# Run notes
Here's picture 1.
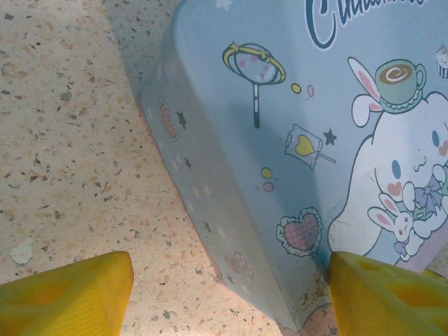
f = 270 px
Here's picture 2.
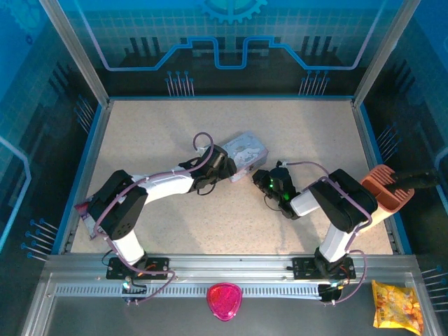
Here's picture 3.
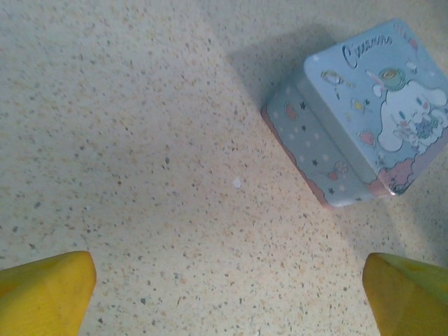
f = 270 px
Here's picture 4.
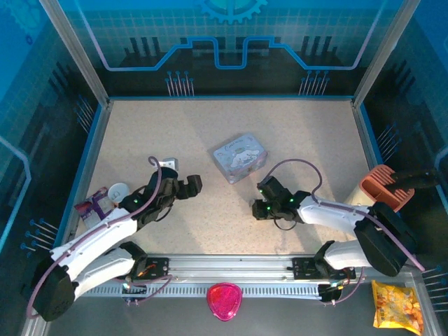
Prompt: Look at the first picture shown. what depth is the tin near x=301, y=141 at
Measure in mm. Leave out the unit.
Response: 89

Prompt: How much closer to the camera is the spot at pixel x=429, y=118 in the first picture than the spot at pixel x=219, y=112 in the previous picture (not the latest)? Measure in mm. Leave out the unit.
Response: 135

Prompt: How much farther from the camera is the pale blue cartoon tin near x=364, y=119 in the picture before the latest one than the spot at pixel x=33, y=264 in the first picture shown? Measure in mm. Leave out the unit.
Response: 99

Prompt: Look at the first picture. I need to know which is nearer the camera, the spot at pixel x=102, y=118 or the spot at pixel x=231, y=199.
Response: spot at pixel x=231, y=199

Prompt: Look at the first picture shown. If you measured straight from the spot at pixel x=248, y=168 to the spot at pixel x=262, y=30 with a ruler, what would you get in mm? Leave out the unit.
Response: 43

